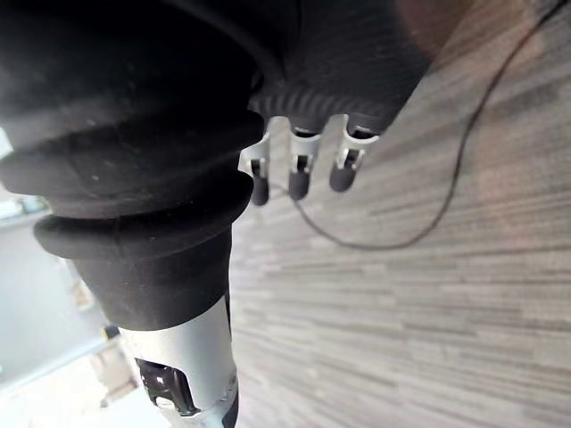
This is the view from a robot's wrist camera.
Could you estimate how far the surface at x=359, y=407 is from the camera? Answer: 106 centimetres.
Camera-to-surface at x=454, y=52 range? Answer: 48 centimetres.
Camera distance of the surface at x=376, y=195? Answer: 71 centimetres.
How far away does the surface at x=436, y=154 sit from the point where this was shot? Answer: 56 centimetres.
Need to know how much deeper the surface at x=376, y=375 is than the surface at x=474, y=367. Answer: 28 centimetres.
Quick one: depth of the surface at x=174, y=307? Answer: 7 centimetres.
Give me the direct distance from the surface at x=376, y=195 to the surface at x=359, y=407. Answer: 87 centimetres.
